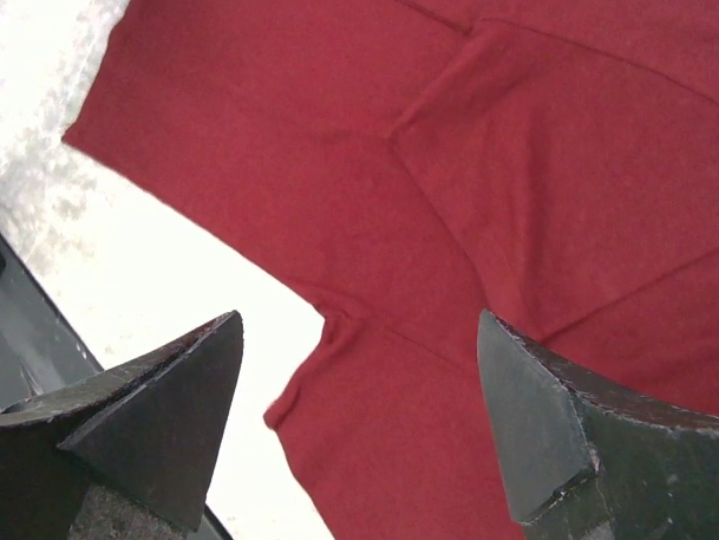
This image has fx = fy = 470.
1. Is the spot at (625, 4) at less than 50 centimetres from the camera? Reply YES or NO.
YES.
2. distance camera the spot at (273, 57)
38.8 centimetres.
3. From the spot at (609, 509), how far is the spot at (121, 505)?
7.9 centimetres.
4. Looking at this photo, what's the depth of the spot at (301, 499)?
34.6 centimetres.
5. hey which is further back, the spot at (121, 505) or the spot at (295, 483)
The spot at (295, 483).
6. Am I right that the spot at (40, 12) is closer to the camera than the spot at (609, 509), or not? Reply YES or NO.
NO.
